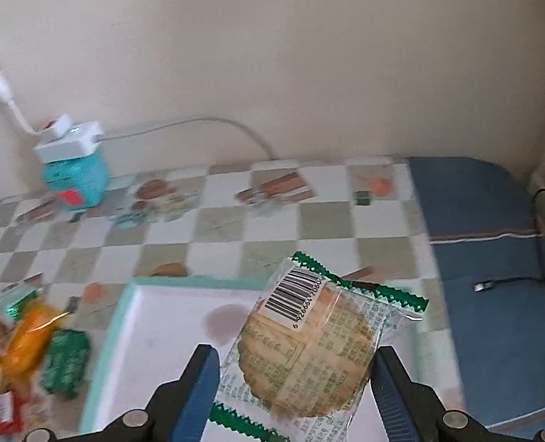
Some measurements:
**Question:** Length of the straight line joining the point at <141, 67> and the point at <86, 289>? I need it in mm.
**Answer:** Straight line: 300mm.

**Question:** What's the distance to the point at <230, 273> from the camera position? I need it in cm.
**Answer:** Roughly 38.2cm from the viewpoint.

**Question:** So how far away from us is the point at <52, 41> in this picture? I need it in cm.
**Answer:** That's 36.9cm.

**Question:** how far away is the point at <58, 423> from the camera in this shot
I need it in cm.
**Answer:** It's 26.7cm away.

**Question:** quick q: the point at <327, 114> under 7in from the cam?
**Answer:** No.

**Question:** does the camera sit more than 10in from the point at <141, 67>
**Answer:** Yes.

